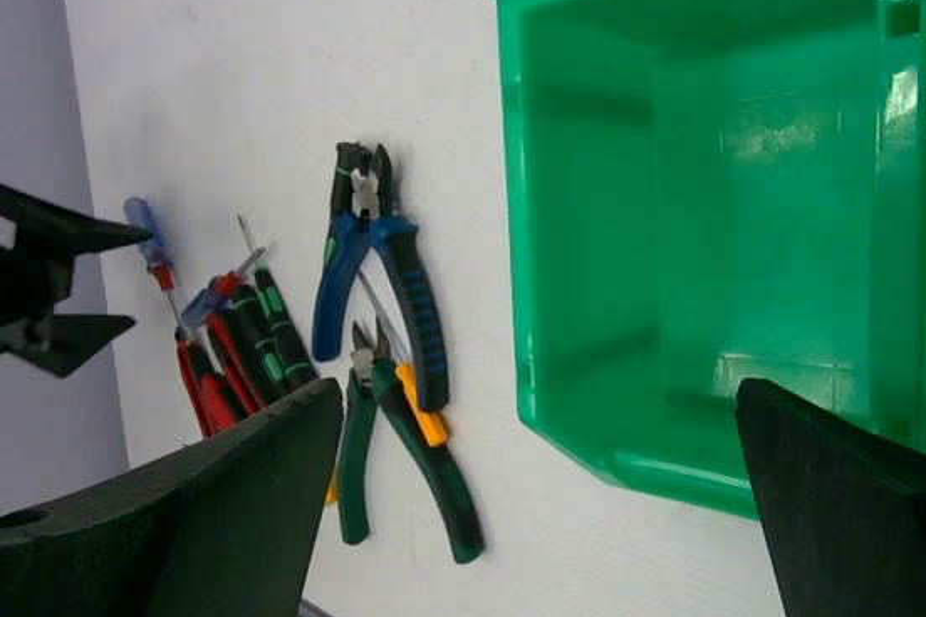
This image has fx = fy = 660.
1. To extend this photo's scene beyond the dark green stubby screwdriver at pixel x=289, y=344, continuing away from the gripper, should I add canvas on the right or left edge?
Left
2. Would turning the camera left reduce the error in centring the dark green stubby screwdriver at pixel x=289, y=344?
Yes
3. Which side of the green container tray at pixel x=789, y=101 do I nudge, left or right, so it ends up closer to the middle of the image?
Right
